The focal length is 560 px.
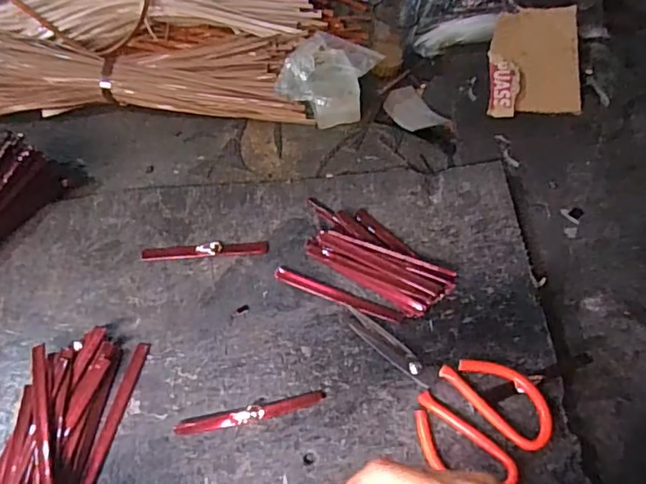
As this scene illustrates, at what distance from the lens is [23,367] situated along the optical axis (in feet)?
1.89

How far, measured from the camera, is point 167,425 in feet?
1.79

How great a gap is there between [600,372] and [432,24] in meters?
0.51

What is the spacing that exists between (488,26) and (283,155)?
13.46 inches

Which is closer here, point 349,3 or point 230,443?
point 230,443

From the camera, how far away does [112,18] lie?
803 millimetres

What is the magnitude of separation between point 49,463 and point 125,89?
0.49 metres

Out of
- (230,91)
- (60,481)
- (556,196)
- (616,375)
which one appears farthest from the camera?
(230,91)

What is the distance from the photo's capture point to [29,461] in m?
0.52

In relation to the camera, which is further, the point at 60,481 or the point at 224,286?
the point at 224,286

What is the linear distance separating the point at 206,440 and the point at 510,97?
559 mm

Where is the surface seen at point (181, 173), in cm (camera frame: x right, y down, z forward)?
(-17.8, -8.6, 70.3)

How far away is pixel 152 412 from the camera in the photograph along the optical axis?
0.55 m

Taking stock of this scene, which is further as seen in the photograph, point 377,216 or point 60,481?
point 377,216

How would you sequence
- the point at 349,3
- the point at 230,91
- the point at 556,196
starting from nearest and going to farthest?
the point at 556,196
the point at 230,91
the point at 349,3

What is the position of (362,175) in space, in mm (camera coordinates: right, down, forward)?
(48, -80, 677)

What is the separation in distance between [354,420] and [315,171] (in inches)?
12.04

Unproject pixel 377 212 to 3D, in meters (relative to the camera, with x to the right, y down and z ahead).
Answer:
(0.062, -0.034, 0.643)

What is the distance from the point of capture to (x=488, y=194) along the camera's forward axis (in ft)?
2.10

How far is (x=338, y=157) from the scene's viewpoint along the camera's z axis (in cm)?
71.2

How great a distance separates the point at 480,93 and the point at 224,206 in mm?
379

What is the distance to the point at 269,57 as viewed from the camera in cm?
78.8

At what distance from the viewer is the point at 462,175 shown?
2.177 ft
